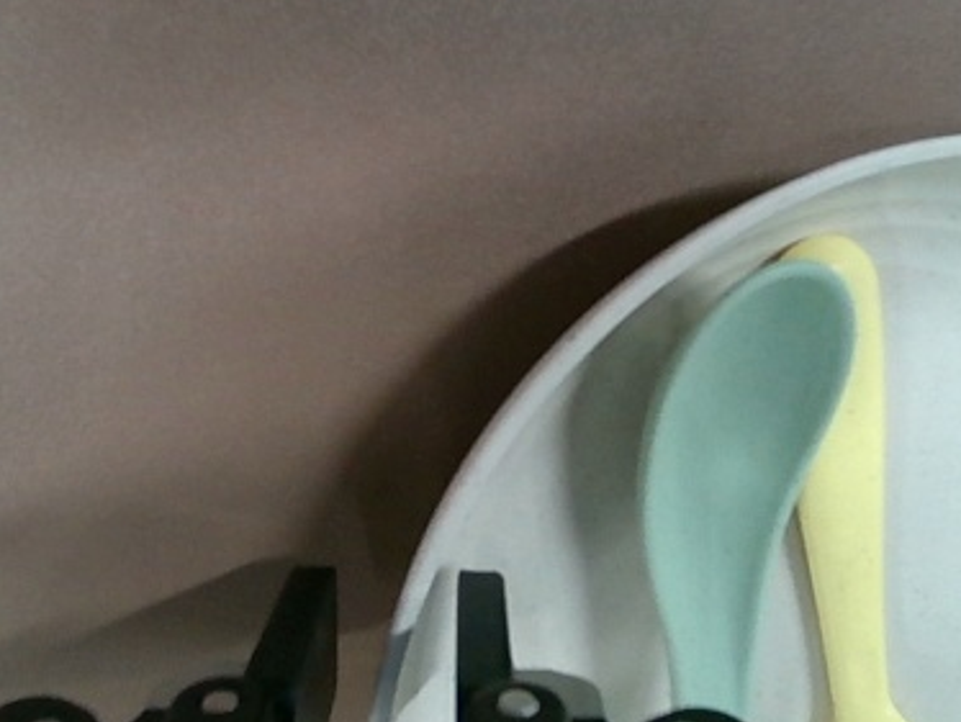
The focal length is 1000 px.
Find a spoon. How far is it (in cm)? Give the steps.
Pixel: (743, 409)
Edge pixels: (668, 658), (789, 263)
Span in the image = sqrt((789 - 668)^2 + (658 - 263)^2) = 413 px
Actual span: about 7.0 cm
Depth = focal length * actual span / span in the image = 1000 * 7.0 / 413 = 16.9 cm
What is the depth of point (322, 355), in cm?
15.6
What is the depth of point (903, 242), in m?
0.17
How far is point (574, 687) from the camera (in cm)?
13.7
